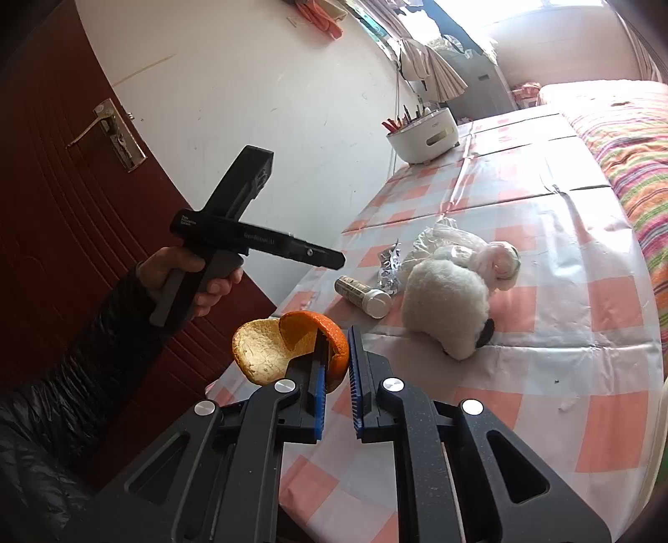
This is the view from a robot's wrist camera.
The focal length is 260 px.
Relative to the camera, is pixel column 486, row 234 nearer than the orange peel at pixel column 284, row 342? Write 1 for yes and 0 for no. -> 0
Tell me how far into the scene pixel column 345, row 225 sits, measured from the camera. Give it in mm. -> around 901 mm
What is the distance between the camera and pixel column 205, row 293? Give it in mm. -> around 235 mm
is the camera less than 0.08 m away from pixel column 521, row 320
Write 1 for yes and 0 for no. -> 0
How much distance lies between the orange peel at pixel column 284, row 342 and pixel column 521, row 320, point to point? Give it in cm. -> around 20.0 cm
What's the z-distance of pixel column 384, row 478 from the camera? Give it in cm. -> around 14.9 cm
